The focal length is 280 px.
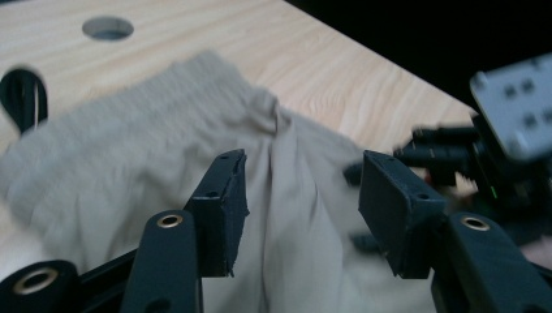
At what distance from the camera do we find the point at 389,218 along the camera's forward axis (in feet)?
0.261

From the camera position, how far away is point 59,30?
289 millimetres

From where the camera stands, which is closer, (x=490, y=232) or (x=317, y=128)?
(x=490, y=232)

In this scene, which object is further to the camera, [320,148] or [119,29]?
[119,29]

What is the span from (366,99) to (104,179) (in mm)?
275

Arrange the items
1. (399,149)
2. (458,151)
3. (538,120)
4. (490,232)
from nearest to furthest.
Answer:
(490,232) → (538,120) → (458,151) → (399,149)

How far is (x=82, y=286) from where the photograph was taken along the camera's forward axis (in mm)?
57

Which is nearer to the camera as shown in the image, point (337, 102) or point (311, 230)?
point (311, 230)

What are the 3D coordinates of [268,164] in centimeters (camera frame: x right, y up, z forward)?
(-0.6, -0.7, 23.8)

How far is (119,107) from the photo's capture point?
0.800 ft

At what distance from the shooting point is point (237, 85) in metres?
0.296

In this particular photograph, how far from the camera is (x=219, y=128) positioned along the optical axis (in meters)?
0.254

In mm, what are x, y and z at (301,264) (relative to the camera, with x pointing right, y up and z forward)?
(17, -72, 190)

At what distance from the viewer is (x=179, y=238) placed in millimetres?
60

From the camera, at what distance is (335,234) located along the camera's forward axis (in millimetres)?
211

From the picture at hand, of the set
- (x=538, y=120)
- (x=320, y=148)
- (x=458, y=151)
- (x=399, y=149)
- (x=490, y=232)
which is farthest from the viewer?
(x=320, y=148)

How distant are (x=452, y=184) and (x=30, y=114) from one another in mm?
331

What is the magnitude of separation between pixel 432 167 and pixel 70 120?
280 mm

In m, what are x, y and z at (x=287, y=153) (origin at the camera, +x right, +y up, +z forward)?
(0.009, 0.003, 0.247)

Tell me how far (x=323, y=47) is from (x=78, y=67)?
28.3cm

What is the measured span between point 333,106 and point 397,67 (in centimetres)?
15.1

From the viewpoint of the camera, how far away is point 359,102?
0.325 metres

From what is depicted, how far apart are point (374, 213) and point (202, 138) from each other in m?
0.182
